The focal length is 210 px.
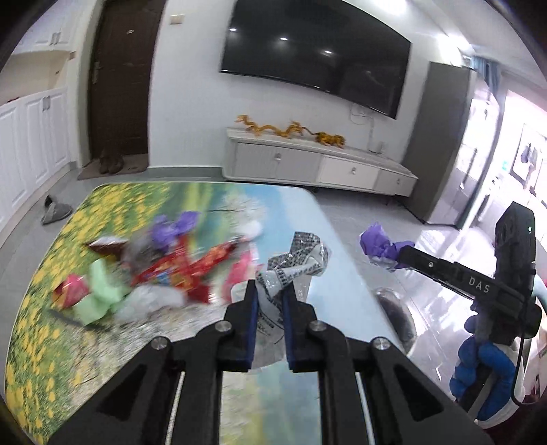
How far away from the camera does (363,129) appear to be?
1.611 meters

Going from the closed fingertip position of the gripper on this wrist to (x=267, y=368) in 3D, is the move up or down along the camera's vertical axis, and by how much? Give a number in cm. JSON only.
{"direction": "down", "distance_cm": 11.4}

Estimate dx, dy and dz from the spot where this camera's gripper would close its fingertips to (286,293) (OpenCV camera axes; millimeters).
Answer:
(8, -3, -25)

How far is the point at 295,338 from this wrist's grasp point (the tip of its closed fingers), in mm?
61

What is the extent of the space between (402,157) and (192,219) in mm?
2361

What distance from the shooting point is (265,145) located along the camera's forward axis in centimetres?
124.7

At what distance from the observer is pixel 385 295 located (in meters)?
0.530

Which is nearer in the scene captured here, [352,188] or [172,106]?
[172,106]

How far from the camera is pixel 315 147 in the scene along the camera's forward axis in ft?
4.434

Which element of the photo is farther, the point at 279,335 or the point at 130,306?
the point at 130,306

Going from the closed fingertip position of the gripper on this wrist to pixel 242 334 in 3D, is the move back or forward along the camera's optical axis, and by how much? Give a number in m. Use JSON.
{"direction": "back", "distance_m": 0.058}

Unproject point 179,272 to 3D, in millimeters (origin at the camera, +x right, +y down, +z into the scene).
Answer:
(-101, 47, 215)

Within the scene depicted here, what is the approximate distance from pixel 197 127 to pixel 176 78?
418 millimetres

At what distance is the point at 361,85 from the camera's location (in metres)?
1.287

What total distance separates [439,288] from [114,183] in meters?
1.721

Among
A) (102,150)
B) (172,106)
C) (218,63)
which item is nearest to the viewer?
(218,63)

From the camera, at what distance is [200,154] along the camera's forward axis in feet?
4.828

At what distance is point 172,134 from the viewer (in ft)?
4.318

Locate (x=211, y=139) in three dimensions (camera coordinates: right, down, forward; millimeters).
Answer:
(-439, -680, 1410)

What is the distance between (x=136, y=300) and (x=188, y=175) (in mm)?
1515

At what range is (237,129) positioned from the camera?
1332mm

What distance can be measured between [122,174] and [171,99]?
31.06 inches

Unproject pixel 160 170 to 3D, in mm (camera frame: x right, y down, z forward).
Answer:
(-877, -478, 1455)

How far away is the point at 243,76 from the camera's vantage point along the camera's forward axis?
1.159 meters

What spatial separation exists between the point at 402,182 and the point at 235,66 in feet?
5.749

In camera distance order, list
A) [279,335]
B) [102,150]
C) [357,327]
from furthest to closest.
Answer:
[102,150]
[357,327]
[279,335]

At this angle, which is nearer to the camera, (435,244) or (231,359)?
(231,359)
